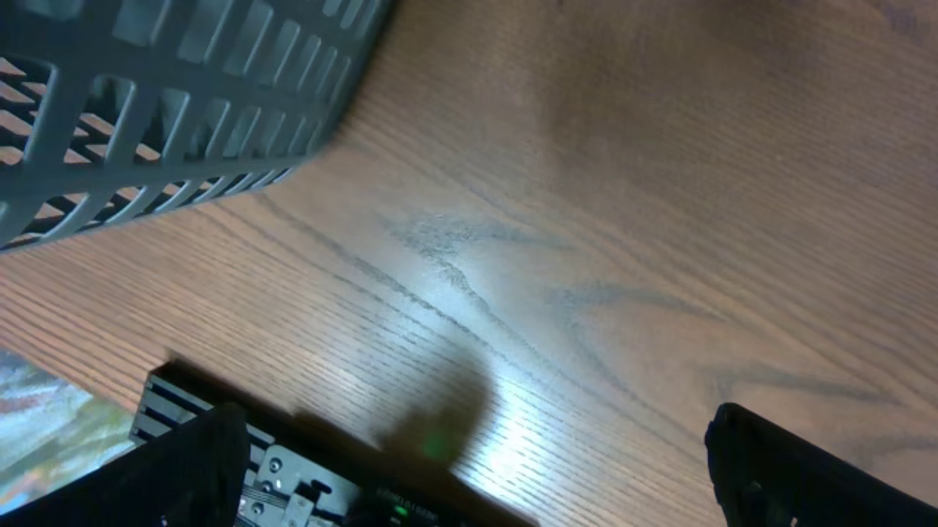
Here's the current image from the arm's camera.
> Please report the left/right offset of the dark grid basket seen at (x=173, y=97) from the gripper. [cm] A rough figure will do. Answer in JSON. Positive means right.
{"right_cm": -10}
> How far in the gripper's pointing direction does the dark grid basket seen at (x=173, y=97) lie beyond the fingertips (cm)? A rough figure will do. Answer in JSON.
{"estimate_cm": 9}
